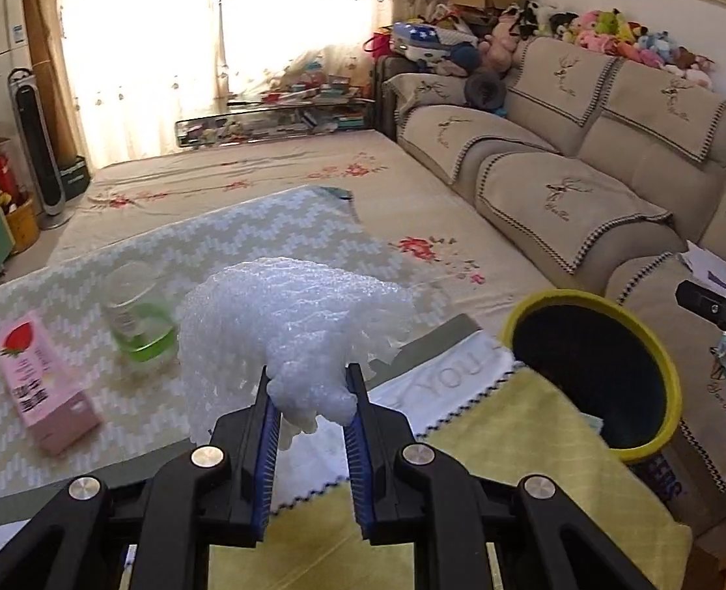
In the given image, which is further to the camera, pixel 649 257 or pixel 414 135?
pixel 414 135

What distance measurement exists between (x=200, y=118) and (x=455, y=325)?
2.394 meters

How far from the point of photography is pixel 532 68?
1804 millimetres

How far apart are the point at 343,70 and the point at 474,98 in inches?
40.46

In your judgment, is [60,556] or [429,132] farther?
[429,132]

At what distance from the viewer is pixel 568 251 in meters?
1.107

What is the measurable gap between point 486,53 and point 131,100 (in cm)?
229.6

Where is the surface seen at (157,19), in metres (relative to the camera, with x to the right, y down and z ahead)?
(-1.241, -1.770, 1.854)

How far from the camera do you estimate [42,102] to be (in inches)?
64.88

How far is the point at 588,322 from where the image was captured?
45.3cm

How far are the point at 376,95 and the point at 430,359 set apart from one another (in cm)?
251.3

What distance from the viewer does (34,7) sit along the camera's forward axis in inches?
53.76

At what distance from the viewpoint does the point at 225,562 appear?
0.577 feet

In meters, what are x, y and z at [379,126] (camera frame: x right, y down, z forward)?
(0.133, -1.086, 2.449)

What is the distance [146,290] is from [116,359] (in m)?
0.083

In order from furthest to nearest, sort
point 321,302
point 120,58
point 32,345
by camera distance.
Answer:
point 120,58
point 32,345
point 321,302

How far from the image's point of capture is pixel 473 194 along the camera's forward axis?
1596 millimetres

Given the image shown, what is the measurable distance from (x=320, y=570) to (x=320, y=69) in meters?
2.862

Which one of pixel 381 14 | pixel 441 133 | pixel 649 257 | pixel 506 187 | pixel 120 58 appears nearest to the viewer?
pixel 649 257

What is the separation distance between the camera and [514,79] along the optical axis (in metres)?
1.965

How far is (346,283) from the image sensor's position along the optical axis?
146 millimetres

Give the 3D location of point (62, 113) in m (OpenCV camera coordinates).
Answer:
(-1.874, -1.172, 1.832)
